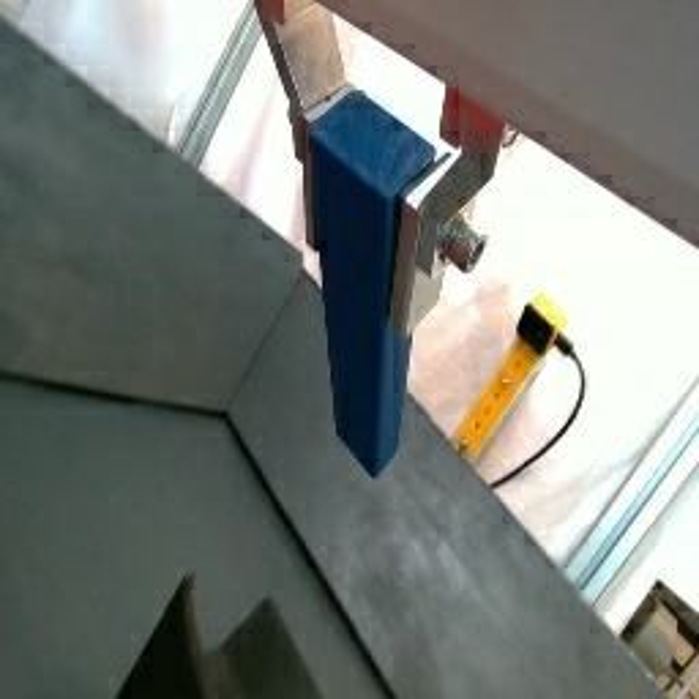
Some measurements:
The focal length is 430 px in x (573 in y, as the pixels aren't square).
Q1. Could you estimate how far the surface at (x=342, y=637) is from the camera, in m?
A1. I'd say 0.397 meters.

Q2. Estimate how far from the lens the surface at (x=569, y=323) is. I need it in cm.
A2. 55.6 centimeters from the camera.

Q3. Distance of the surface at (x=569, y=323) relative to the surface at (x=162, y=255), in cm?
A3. That's roughly 49.9 centimeters.

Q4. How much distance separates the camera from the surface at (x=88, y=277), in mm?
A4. Around 374 millimeters.

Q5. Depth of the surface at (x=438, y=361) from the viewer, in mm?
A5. The depth is 625 millimeters.

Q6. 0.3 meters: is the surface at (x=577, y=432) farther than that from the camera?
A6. Yes.

